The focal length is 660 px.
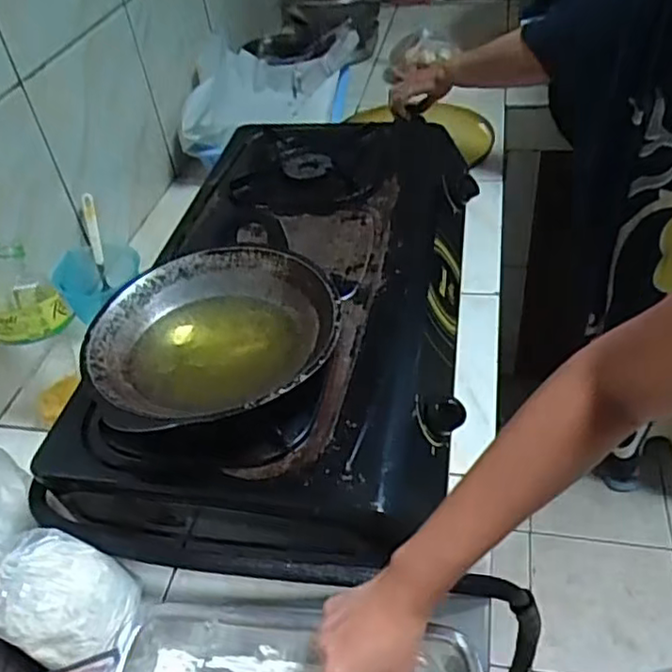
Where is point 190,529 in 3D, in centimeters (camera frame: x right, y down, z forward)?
(-13.6, 18.0, 61.2)

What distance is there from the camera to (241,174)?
3.013 feet

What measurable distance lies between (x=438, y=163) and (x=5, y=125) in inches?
22.31

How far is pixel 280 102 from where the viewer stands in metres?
1.357

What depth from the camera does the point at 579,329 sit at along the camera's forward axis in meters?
1.303

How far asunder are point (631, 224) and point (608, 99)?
0.660 ft

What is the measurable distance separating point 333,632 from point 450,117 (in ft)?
3.193

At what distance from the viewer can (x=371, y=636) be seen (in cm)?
46.4

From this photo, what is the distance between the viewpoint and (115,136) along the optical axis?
3.188 feet

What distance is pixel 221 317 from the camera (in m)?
0.673

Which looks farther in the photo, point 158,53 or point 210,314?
point 158,53

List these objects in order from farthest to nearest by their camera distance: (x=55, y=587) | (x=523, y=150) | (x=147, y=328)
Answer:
(x=523, y=150), (x=147, y=328), (x=55, y=587)

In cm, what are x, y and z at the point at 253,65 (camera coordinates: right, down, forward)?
(-16.7, -54.9, 133.1)

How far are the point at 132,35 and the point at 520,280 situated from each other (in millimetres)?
980

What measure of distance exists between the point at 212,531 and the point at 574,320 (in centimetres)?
92.8

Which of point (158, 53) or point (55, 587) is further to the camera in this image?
point (158, 53)

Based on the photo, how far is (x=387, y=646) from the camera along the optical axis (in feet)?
1.518

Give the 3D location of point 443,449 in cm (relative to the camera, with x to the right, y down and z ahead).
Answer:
(10.4, 10.9, 63.2)

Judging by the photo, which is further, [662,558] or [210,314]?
[662,558]

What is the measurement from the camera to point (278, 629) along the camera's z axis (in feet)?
1.838

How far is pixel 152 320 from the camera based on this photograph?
26.39 inches

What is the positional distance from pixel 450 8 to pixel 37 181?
121.5 centimetres

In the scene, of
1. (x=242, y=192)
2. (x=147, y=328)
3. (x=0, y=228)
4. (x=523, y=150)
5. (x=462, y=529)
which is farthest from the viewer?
(x=523, y=150)
